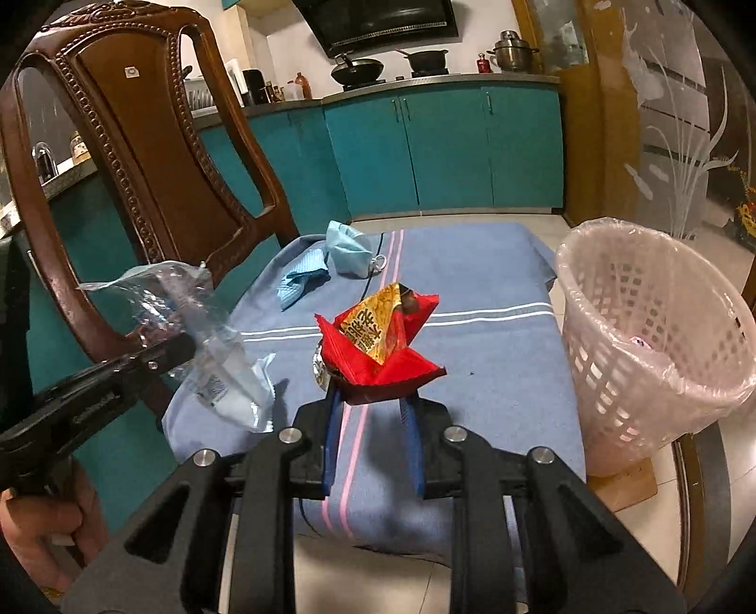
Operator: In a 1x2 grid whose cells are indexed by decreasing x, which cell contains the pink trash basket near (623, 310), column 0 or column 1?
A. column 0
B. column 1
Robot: A
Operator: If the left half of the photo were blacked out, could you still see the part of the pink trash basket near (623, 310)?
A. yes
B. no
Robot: A
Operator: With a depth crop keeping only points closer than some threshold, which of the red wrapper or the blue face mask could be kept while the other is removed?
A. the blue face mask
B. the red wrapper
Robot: B
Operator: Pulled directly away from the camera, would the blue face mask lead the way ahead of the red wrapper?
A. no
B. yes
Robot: B
